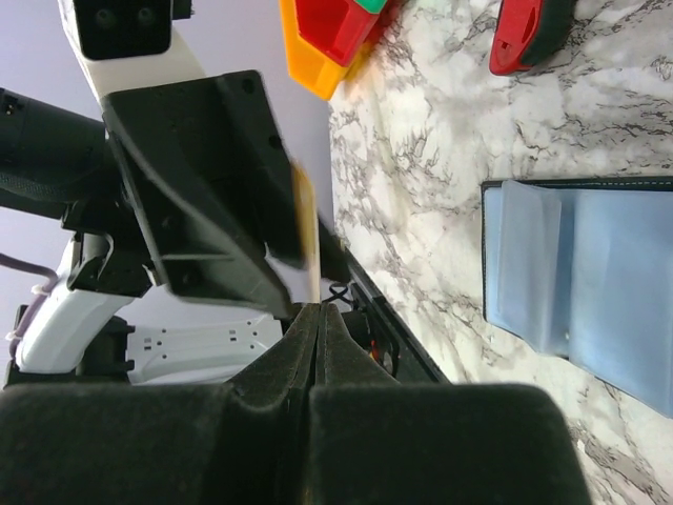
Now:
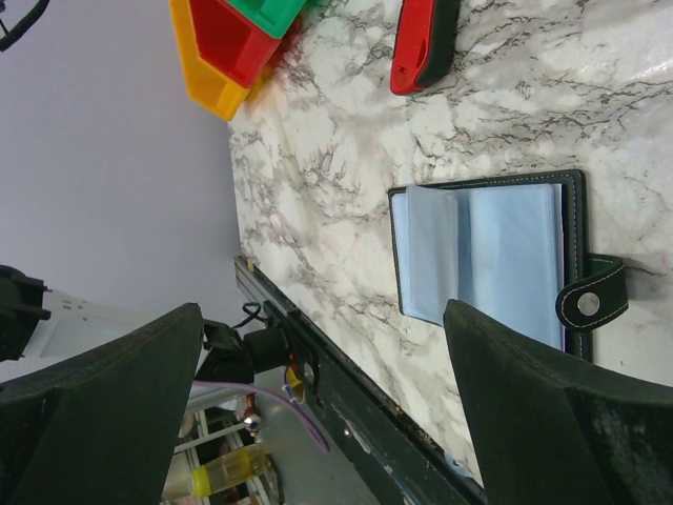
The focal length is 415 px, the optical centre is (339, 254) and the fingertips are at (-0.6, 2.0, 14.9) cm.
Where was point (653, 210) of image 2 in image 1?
out of view
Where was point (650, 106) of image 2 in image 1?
out of view
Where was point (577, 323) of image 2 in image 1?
out of view
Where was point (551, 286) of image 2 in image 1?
[670, 321]
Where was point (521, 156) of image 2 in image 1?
[648, 153]
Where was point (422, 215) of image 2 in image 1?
[518, 215]
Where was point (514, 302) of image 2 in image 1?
[621, 331]
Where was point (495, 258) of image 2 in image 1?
[602, 275]
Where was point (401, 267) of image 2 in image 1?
[488, 270]
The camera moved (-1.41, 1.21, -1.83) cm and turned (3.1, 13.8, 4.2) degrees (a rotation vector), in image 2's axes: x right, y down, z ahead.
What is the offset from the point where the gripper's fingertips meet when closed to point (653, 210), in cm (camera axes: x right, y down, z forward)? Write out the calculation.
Same point in image 1: out of view, so can't triangulate
Depth by eye ≈ 17.2 cm
Right of the camera ≈ 13.3 cm
Down from the camera ≈ -1.9 cm
Offset = (right, down, depth) − fingertips = (13.3, -1.9, 17.2) − (-0.6, 2.0, 14.9) = (13.9, -3.9, 2.3) cm
Between the fingers? no
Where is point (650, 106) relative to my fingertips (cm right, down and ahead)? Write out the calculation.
Same point in image 1: out of view, so can't triangulate
Depth by eye ≈ 16.6 cm
Right of the camera ≈ 12.7 cm
Down from the camera ≈ -6.0 cm
Offset = (right, down, depth) − fingertips = (12.7, -6.0, 16.6) − (-0.6, 2.0, 14.9) = (13.3, -8.0, 1.7) cm
Between the fingers? no
